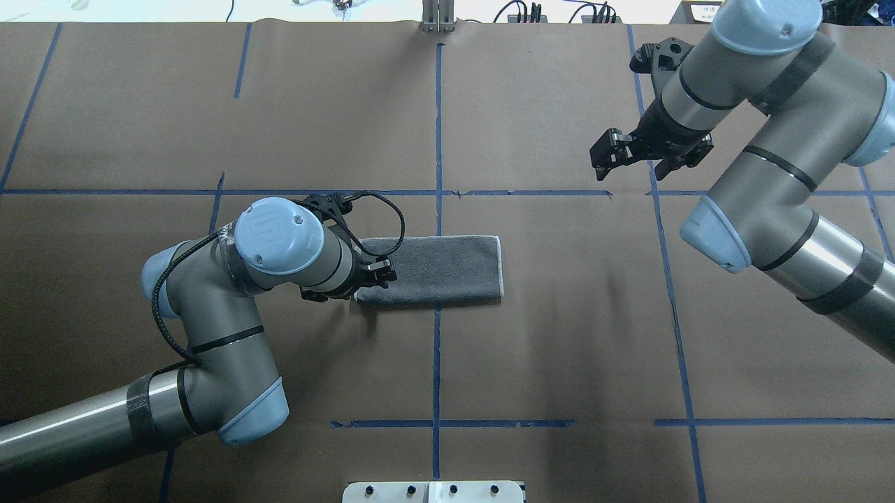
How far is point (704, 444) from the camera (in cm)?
74.7
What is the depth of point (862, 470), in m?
0.738
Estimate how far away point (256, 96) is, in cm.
96.9
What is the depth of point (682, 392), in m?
0.776
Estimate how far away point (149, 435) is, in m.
0.483
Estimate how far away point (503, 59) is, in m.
1.010
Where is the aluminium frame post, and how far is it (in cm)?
(438, 15), 99.1 cm
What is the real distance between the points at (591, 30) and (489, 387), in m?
0.769
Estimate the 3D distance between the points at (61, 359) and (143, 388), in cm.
43.3
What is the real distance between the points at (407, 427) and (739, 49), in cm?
64.3
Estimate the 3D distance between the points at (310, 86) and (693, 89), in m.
0.728
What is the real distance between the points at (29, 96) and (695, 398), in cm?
134.9
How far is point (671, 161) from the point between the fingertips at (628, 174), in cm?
7.7
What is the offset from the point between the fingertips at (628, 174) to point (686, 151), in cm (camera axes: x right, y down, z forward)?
2.6, -0.8, -12.8
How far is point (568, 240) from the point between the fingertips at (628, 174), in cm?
17.5
